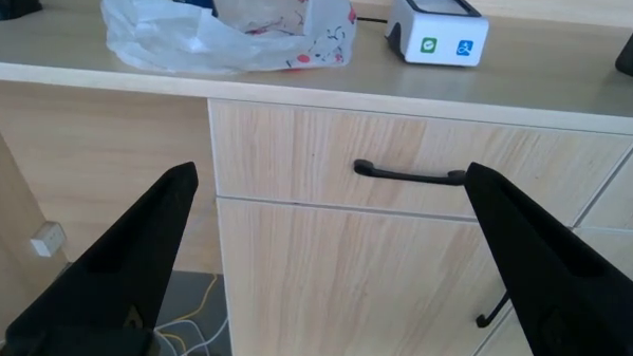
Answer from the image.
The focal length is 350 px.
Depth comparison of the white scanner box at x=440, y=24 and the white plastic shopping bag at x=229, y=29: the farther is the white scanner box.
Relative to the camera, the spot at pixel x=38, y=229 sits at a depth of 108 cm.
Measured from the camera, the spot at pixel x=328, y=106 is 35 cm away.
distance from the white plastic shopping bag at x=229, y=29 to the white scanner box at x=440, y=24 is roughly 26 cm
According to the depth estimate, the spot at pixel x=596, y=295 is 8 cm from the camera.
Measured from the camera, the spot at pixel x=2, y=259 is 97 cm away.
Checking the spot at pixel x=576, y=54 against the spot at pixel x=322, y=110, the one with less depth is the spot at pixel x=322, y=110.
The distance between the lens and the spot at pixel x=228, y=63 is 33 cm.
